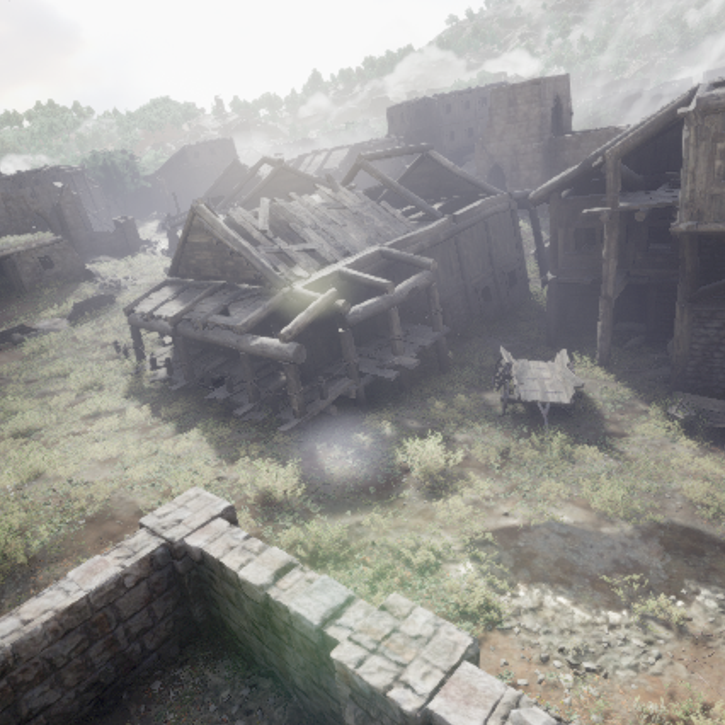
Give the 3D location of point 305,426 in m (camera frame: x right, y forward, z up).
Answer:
(-1.76, 16.38, -1.92)

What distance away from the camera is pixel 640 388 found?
18.4m

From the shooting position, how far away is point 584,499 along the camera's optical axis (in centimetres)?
1344

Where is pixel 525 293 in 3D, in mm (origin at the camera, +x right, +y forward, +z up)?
(8373, 29071, 3607)

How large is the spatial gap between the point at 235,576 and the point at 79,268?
32.5m

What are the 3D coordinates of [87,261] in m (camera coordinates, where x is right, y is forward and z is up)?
(-22.22, 42.32, 8.18)

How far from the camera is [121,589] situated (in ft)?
28.6

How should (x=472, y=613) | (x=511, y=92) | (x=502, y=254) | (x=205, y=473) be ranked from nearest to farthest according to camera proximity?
1. (x=472, y=613)
2. (x=205, y=473)
3. (x=502, y=254)
4. (x=511, y=92)

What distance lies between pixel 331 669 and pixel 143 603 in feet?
12.2

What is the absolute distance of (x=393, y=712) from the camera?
243 inches

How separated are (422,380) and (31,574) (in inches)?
532

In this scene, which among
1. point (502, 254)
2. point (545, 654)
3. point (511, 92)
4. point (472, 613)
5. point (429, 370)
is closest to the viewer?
point (545, 654)

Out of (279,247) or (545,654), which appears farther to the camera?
(279,247)

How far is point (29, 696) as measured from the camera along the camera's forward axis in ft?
25.7

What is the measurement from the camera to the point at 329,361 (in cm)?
1995

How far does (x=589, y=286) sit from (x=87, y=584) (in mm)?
21688

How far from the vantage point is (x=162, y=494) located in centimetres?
1362

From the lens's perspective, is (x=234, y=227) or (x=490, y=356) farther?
(x=490, y=356)

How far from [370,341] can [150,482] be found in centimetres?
1005

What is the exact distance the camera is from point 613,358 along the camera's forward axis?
2025 centimetres

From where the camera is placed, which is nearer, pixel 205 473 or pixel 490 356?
pixel 205 473

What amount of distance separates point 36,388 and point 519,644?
21398mm

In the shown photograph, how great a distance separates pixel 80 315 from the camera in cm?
2972
